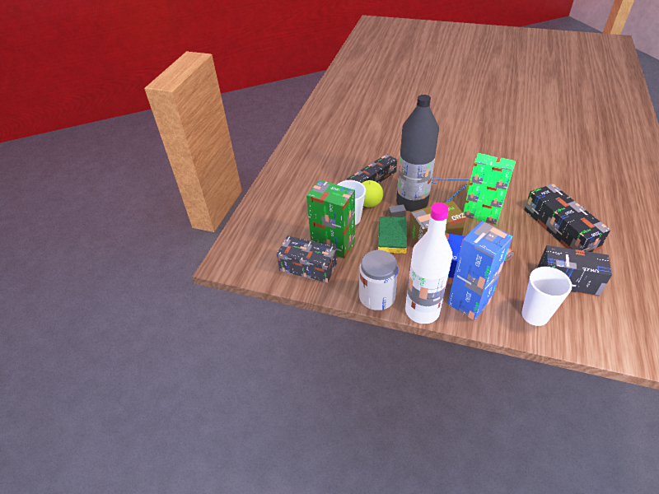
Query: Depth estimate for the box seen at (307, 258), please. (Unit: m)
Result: Approximately 1.09 metres
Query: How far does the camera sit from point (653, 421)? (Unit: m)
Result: Approximately 1.71 metres
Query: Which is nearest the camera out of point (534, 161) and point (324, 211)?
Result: Point (324, 211)
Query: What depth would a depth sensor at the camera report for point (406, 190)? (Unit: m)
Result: Approximately 1.24 metres
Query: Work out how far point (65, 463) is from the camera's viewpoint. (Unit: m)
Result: Approximately 1.68 metres
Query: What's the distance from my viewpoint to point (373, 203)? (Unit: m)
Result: Approximately 1.27 metres
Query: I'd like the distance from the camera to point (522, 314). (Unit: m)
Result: Approximately 1.03 metres
